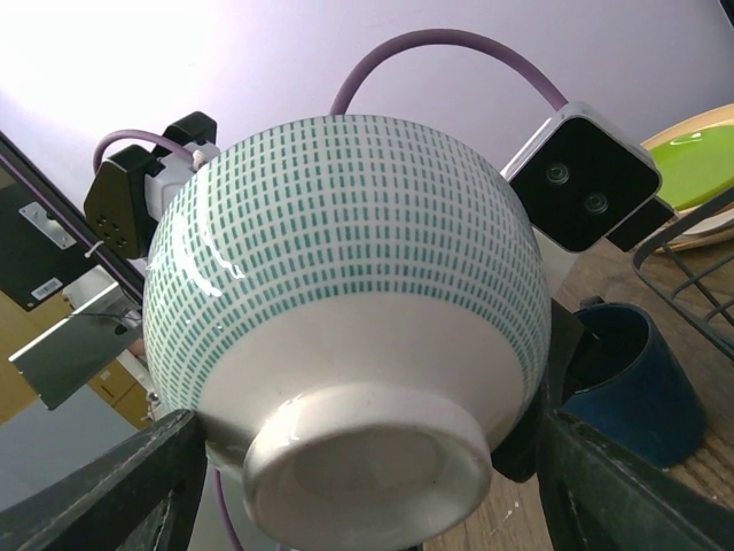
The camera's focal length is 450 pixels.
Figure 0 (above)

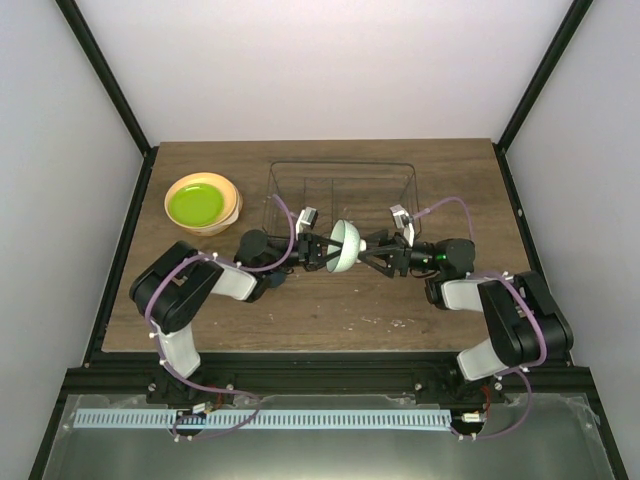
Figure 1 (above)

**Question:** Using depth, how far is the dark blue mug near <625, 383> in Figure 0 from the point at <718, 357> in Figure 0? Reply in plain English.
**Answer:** Around 12.3 cm, point to point.

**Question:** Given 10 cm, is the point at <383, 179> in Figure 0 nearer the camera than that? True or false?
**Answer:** true

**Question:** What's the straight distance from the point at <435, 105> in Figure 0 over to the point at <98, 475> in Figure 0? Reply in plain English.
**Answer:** approx 72.8 cm

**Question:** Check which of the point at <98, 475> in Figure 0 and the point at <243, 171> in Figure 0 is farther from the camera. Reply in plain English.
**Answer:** Farther: the point at <243, 171> in Figure 0

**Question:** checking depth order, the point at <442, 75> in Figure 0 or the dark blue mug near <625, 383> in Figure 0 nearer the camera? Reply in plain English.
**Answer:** Pretty sure it's the dark blue mug near <625, 383> in Figure 0.

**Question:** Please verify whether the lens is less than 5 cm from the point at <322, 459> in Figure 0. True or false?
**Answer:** false

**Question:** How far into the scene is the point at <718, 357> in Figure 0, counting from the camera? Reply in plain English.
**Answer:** I'd estimate 33.1 cm.

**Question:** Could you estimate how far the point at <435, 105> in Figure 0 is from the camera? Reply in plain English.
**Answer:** It's 71.0 cm away.

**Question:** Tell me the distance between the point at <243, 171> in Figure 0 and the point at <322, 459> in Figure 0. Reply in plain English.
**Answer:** My estimate is 5.9 cm.

